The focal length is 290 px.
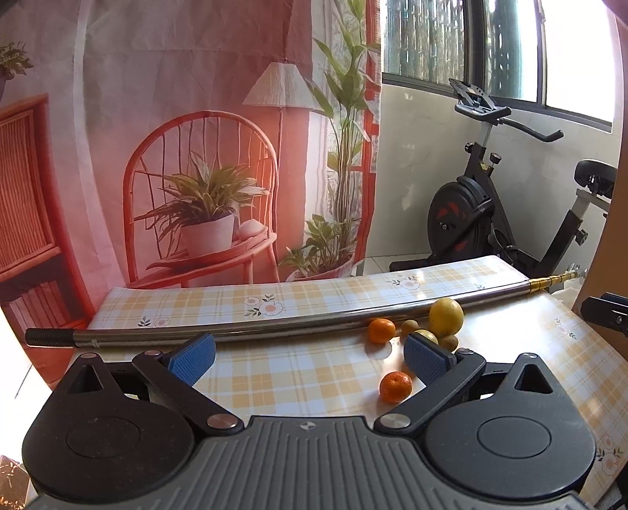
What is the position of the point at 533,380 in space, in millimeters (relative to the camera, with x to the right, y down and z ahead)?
(73, 37, 68)

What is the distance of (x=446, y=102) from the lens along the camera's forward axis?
1291 millimetres

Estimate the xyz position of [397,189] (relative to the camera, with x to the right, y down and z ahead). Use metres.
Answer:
(0.481, -0.415, 1.494)

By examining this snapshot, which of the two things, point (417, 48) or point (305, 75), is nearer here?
point (305, 75)

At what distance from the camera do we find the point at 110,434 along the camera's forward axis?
0.05 meters

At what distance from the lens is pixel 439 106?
4.256 feet

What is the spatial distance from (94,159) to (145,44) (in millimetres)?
241

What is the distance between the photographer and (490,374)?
7.5 cm

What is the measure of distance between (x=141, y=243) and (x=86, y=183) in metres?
0.18

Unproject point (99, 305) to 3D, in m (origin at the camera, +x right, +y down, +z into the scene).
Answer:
(-0.433, 0.081, 0.494)

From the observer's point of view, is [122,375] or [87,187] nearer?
[122,375]

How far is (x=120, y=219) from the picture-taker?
0.49m

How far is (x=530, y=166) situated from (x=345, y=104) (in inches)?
37.88

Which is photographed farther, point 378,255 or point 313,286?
point 378,255

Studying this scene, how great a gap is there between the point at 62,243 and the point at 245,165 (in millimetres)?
447

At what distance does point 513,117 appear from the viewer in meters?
1.03

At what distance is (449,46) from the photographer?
1260 millimetres

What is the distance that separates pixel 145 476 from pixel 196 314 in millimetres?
434

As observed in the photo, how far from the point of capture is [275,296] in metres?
0.50

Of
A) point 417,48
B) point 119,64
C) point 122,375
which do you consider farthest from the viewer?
point 417,48

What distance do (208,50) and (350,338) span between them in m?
0.61

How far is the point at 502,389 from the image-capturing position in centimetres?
6.3

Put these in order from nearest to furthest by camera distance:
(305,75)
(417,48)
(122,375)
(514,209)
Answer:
(122,375)
(305,75)
(514,209)
(417,48)
